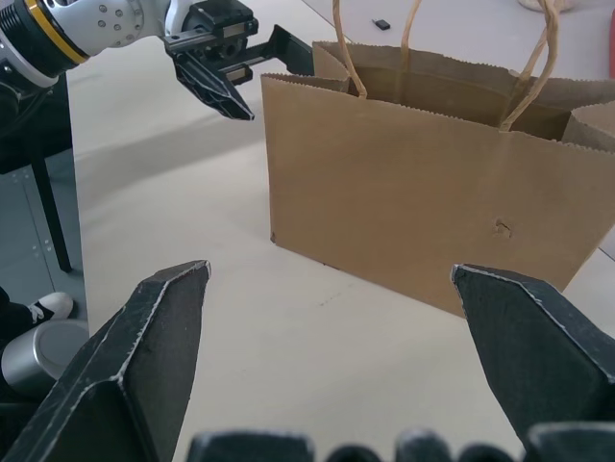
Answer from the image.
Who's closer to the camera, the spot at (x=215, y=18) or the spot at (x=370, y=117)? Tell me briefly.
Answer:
The nearer one is the spot at (x=370, y=117).
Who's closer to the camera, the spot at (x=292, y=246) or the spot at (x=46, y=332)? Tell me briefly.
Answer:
The nearer one is the spot at (x=292, y=246).
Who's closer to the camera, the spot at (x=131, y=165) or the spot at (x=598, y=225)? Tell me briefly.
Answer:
The nearer one is the spot at (x=598, y=225).
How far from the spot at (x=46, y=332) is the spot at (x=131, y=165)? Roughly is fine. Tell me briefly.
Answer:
Best guess: 184 mm.
